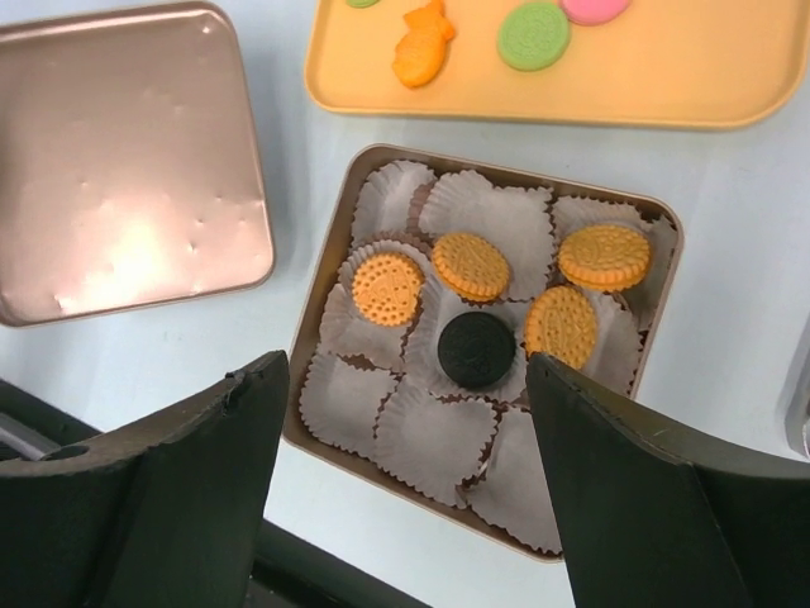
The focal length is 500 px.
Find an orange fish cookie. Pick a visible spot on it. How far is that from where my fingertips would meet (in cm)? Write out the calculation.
Where the fingertips would meet: pixel (406, 363), depth ~ 14.9 cm
Orange fish cookie: pixel (420, 53), depth ~ 32.1 cm
Ahead = object depth - fingertip depth = 32.1 - 14.9 = 17.2 cm
Right of the fingertips ~ 0.8 cm
Down from the fingertips ~ -18.2 cm
Distance = sqrt(ahead**2 + right**2 + down**2) = sqrt(17.2**2 + 0.8**2 + (-18.2)**2) = 25.1 cm
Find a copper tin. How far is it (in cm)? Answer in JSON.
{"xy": [133, 190], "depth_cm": 31.9}
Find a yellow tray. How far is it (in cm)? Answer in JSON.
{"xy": [692, 63], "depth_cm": 28.0}
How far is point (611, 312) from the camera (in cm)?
26.6
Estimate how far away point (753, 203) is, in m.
0.27
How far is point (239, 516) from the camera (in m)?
0.11
